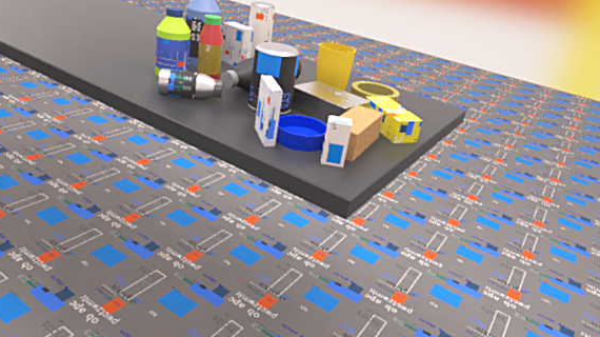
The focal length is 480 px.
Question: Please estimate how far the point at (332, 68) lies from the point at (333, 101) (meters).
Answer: About 0.119 m.

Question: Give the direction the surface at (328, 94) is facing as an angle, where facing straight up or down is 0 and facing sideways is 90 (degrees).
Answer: About 0°.

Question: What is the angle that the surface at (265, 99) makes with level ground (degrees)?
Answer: About 89°.

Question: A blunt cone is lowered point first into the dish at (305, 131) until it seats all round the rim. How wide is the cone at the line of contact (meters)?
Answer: About 0.076 m.

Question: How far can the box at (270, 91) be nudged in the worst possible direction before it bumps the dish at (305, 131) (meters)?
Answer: About 0.005 m.

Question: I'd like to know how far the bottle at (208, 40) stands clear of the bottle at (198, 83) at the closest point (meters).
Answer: About 0.075 m.

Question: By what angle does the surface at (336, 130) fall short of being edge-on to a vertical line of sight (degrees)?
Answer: About 0°.

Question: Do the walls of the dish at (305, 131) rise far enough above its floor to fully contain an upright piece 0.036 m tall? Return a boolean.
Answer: False

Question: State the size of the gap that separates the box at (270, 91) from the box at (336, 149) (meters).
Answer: About 0.069 m.

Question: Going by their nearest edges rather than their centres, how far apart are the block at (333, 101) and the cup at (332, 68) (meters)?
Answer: About 0.017 m.

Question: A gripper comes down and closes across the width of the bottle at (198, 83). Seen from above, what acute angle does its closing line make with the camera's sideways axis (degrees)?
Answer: About 82°.

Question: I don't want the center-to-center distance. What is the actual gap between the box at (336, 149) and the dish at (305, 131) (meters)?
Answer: About 0.019 m.

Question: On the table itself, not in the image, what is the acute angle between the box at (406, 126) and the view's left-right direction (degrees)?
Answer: About 69°.

